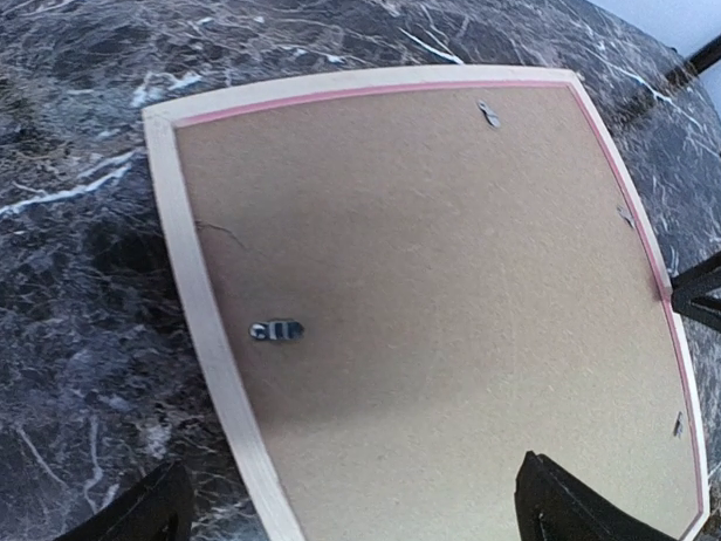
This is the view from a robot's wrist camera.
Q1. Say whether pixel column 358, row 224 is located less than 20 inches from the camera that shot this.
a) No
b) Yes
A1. b)

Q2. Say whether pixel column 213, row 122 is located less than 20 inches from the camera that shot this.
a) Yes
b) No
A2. a)

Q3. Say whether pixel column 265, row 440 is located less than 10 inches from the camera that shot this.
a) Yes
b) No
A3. a)

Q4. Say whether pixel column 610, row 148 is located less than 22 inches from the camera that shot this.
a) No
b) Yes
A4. b)

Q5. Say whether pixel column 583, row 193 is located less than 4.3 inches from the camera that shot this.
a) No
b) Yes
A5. a)

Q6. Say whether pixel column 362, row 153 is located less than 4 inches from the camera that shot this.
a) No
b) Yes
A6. a)

